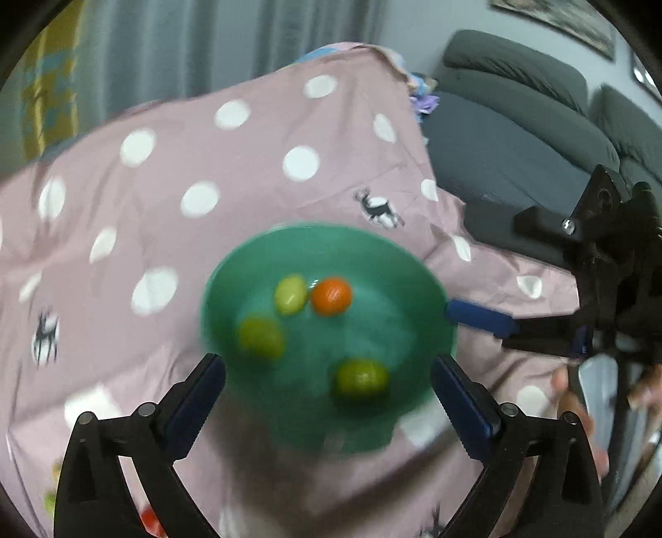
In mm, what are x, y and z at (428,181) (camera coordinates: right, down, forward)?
(232, -231, 526)

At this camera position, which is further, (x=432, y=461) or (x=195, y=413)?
(x=432, y=461)

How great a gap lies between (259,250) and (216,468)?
195 millimetres

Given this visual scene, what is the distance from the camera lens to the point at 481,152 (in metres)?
0.50

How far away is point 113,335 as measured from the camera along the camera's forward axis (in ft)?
0.69

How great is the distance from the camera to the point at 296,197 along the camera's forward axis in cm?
43.8

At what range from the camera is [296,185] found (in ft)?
1.46

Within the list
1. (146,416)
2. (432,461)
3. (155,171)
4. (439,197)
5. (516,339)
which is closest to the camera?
(146,416)

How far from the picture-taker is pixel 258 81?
40.4cm

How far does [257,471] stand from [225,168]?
45.3 cm

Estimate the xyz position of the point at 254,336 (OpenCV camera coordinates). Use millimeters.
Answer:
(-64, 47, 209)

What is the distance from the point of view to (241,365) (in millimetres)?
197

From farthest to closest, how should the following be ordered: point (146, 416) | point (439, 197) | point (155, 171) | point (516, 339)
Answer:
point (439, 197) → point (155, 171) → point (516, 339) → point (146, 416)

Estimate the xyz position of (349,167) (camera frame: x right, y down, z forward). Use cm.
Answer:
(4.1, -22.0, 45.7)

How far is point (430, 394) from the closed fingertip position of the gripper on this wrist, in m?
0.08

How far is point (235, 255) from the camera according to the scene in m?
0.21

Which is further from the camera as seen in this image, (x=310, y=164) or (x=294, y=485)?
(x=310, y=164)

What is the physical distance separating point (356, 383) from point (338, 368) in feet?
0.08

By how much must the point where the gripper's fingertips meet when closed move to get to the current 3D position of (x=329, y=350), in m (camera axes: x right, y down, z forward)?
(0.001, 0.033, 0.112)

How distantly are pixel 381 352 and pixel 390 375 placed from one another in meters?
0.03

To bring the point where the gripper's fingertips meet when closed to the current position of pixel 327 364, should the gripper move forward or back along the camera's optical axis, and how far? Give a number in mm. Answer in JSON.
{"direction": "forward", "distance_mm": 100}

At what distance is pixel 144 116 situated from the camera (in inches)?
12.19

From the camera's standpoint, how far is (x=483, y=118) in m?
0.51

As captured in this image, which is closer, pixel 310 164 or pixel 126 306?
pixel 126 306

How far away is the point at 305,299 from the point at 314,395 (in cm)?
10.1

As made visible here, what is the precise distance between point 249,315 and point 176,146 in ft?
1.20

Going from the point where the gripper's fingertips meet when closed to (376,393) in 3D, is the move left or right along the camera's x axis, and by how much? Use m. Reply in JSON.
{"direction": "right", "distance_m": 0.039}
